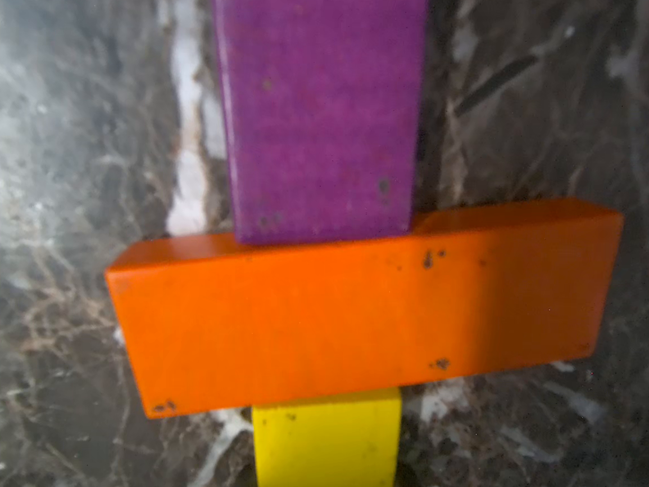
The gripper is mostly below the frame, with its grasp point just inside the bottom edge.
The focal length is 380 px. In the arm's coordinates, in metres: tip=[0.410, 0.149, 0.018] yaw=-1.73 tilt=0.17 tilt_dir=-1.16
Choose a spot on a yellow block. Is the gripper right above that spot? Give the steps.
Yellow block: at (325, 456)
Where the gripper would land: (322, 482)
Error right in the picture ≈ -0.001 m
Error up in the picture ≈ 0.019 m
Picture right, in the arm's axes = (cos(yaw), sin(yaw)) = (cos(-1.73), sin(-1.73)) = (-0.159, -0.987)
Picture up, in the arm's axes = (-sin(yaw), cos(yaw)) = (0.987, -0.159)
Move = error right × picture right + error up × picture up = -0.001 × (-0.159, -0.987) + 0.019 × (0.987, -0.159) = (0.019, -0.002) m
Target = tip + move = (0.410, 0.149) + (0.019, -0.002) = (0.429, 0.147) m
Distance to move = √(0.019² + (-0.002)²) = 0.019 m
Lined up (within 0.02 m)? 0.019 < 0.02, so yes
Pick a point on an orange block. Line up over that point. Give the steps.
Orange block: at (363, 305)
Where the gripper would land: (322, 482)
Error right in the picture ≈ 0.005 m
Error up in the picture ≈ 0.051 m
Picture right, in the arm's axes = (cos(yaw), sin(yaw)) = (cos(-1.73), sin(-1.73)) = (-0.159, -0.987)
Picture up, in the arm's axes = (-sin(yaw), cos(yaw)) = (0.987, -0.159)
Move = error right × picture right + error up × picture up = 0.005 × (-0.159, -0.987) + 0.051 × (0.987, -0.159) = (0.050, -0.013) m
Target = tip + move = (0.410, 0.149) + (0.050, -0.013) = (0.460, 0.136) m
Distance to move = √(0.050² + (-0.013)²) = 0.052 m
Already lined up (within 0.02 m)? 0.052 ≥ 0.02, so no
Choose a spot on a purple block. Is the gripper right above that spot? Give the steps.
Purple block: at (319, 84)
Where the gripper would land: (322, 482)
Error right in the picture ≈ -0.003 m
Error up in the picture ≈ 0.085 m
Picture right, in the arm's axes = (cos(yaw), sin(yaw)) = (cos(-1.73), sin(-1.73)) = (-0.159, -0.987)
Picture up, in the arm's axes = (-sin(yaw), cos(yaw)) = (0.987, -0.159)
Move = error right × picture right + error up × picture up = -0.003 × (-0.159, -0.987) + 0.085 × (0.987, -0.159) = (0.084, -0.011) m
Target = tip + move = (0.410, 0.149) + (0.084, -0.011) = (0.494, 0.138) m
Distance to move = √(0.084² + (-0.011)²) = 0.085 m
Lined up (within 0.02 m)? 0.085 ≥ 0.02, so no
